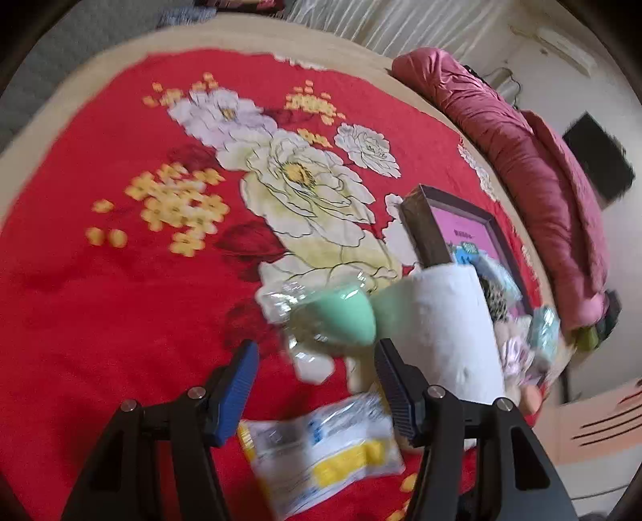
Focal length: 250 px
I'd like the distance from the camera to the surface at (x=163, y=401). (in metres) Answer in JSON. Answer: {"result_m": 0.113}
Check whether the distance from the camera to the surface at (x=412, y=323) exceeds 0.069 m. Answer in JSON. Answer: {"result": true}
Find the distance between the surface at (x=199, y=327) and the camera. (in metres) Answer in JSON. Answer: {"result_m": 0.143}
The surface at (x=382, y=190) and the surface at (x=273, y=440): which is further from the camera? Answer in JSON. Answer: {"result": "surface at (x=382, y=190)"}
